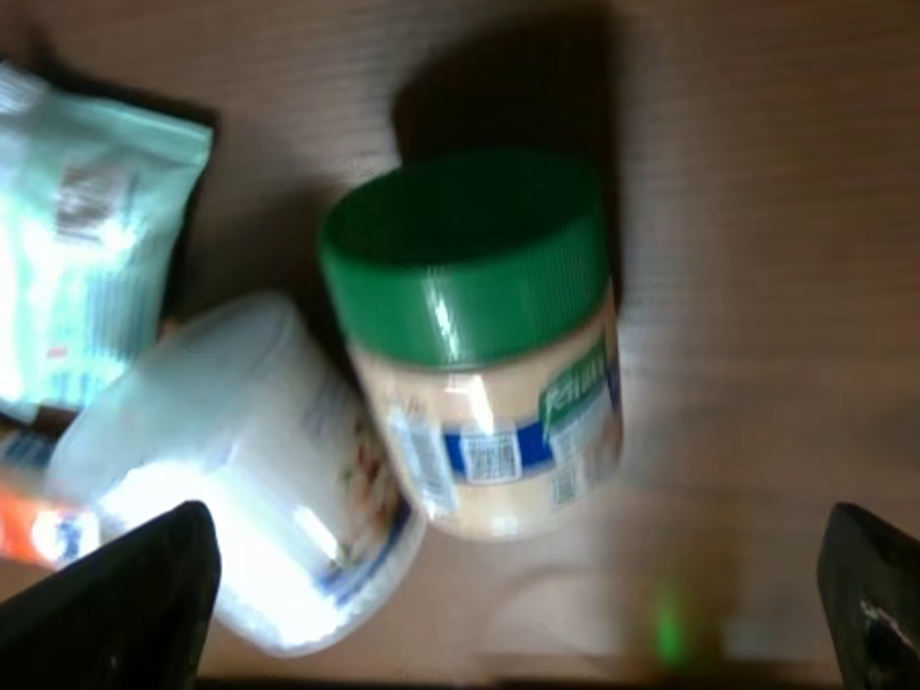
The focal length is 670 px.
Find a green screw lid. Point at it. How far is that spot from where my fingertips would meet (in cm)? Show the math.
Where the fingertips would meet: pixel (509, 564), depth ≈ 9.5 cm
Green screw lid: pixel (465, 259), depth ≈ 13.2 cm
Ahead = object depth - fingertip depth = 13.2 - 9.5 = 3.7 cm
Right of the fingertips ≈ -0.9 cm
Down from the fingertips ≈ -4.7 cm
Distance = √(ahead² + right² + down²) = √(3.7² + (-0.9)² + (-4.7)²) = 6.0 cm
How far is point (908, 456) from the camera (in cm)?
22.9
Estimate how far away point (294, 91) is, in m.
0.178
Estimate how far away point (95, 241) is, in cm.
18.4
